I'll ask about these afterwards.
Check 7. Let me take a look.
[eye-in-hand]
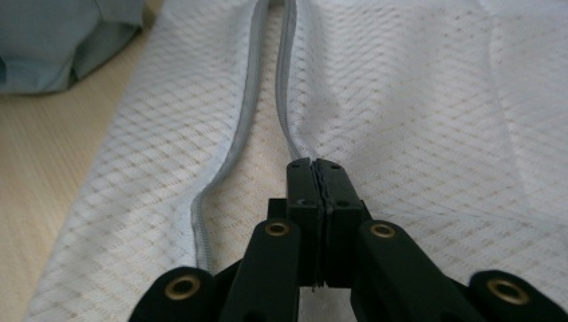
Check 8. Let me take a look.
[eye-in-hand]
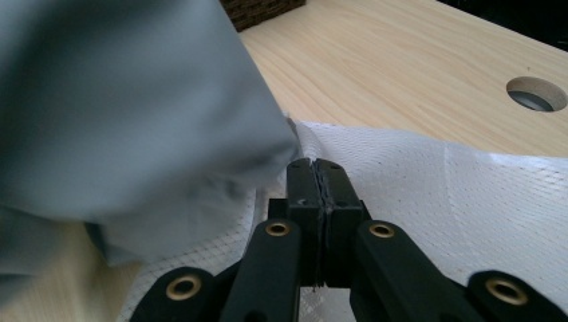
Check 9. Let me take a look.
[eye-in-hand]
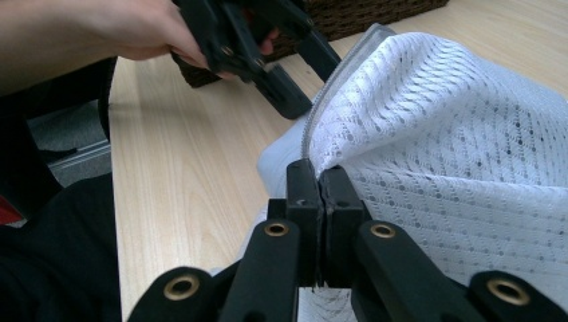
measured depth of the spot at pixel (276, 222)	3 inches
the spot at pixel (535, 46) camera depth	13 inches
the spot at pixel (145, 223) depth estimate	10 inches
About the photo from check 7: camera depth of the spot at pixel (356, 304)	3 inches
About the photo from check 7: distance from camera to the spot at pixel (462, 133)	5 inches
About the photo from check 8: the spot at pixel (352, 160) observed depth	9 inches
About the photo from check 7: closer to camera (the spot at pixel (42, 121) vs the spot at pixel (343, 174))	the spot at pixel (343, 174)
